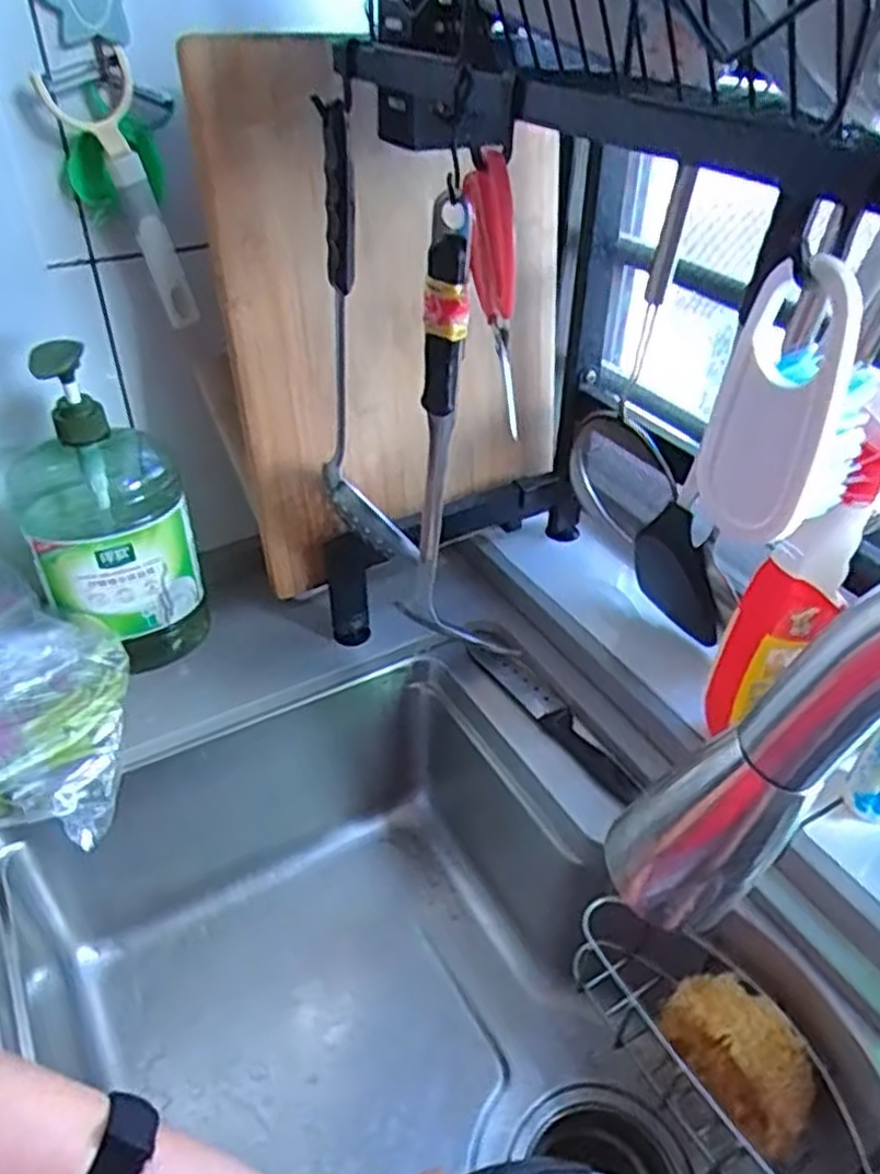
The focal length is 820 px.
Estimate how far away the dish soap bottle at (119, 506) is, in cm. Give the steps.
Edge pixels: (38, 344), (162, 666)
Physical size across the view ≈ 28.0 cm
Apparent size = √((162 − 38)² + (666 − 344)²) = 345 px
Depth = focal length × physical size / apparent size = 820 × 28.0 / 345 = 66.6 cm
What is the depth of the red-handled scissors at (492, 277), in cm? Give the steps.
Edge pixels: (485, 148), (511, 438)
Physical size across the view ≈ 14.4 cm
Apparent size = √((511 − 485)² + (438 − 148)²) = 291 px
Depth = focal length × physical size / apparent size = 820 × 14.4 / 291 = 40.6 cm
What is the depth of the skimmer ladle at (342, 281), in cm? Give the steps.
Edge pixels: (312, 100), (386, 558)
Physical size across the view ≈ 31.0 cm
Apparent size = √((386 − 312)² + (558 − 100)²) = 464 px
Depth = focal length × physical size / apparent size = 820 × 31.0 / 464 = 54.8 cm
